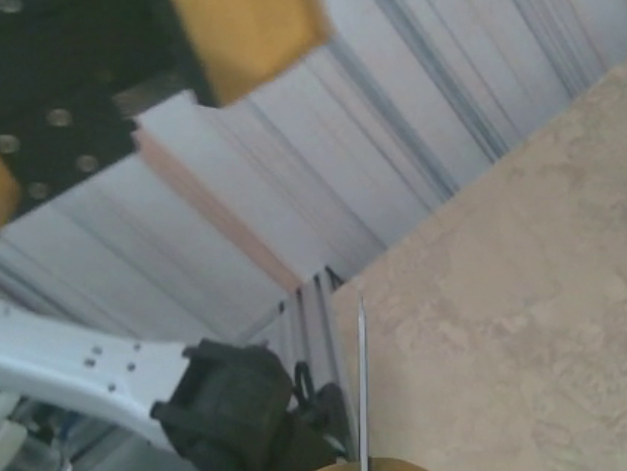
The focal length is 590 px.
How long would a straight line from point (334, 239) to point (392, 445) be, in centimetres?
32.7 cm

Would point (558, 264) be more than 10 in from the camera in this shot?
Yep

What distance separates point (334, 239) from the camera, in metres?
0.724 m

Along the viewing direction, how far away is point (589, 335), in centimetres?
37.9 cm

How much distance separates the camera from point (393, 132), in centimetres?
67.3 cm

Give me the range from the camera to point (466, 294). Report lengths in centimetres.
50.5 cm

